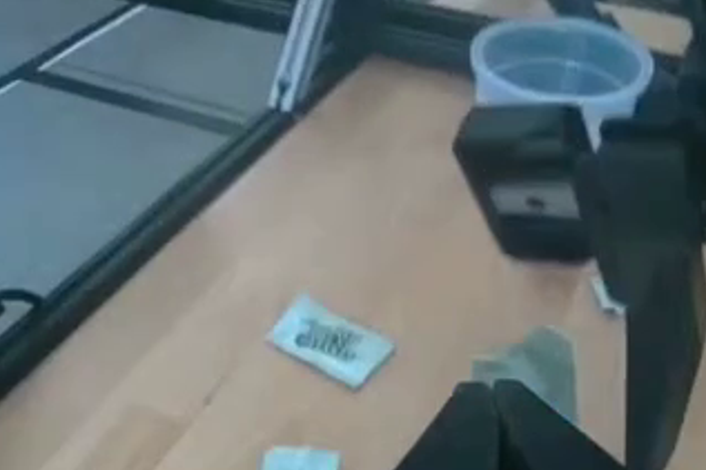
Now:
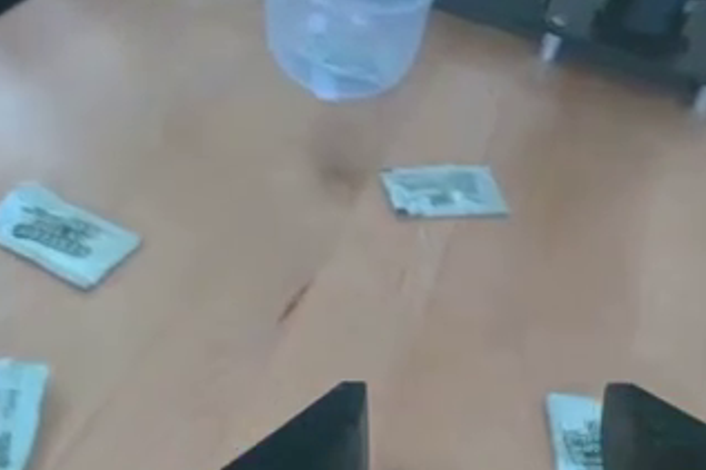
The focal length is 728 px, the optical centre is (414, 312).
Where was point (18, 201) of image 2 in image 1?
[297, 314]
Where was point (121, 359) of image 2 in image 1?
[389, 448]
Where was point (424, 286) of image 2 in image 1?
hidden
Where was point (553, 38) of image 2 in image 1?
out of view
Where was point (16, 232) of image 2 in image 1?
[298, 341]
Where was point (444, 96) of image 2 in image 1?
hidden
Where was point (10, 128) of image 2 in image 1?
[282, 252]
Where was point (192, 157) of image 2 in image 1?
[426, 269]
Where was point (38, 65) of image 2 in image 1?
[297, 197]
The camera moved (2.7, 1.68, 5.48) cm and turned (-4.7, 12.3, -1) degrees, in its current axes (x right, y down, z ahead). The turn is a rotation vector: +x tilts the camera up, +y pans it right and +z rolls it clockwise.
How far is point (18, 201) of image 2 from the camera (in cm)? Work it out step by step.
In image 1: (297, 314)
Lens distortion: small
Corrected for the turn = (297, 314) rotated by (4.7, -12.3, 1) degrees = (128, 249)
Parallax in x = 128 - 18 = 110 px
Pixels from centre = 128 - 414 = -286 px
Depth = (focal length * move right - pixels from centre * move ahead) / parallax = (728 * 2.7 - (-286) * 5.48) / 110 = (1965.6 - (-1567.28)) / 110 = 3532.88 / 110 = 32.1 cm
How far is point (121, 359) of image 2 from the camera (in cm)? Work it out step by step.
In image 1: (389, 448)
Lens distortion: small
Corrected for the turn = (389, 448) rotated by (4.7, -12.3, 1) degrees = (228, 388)
Parallax in x = 228 - 121 = 107 px
Pixels from centre = 228 - 414 = -186 px
Depth = (focal length * move right - pixels from centre * move ahead) / parallax = (728 * 2.7 - (-186) * 5.48) / 107 = (1965.6 - (-1019.28)) / 107 = 2984.88 / 107 = 27.9 cm
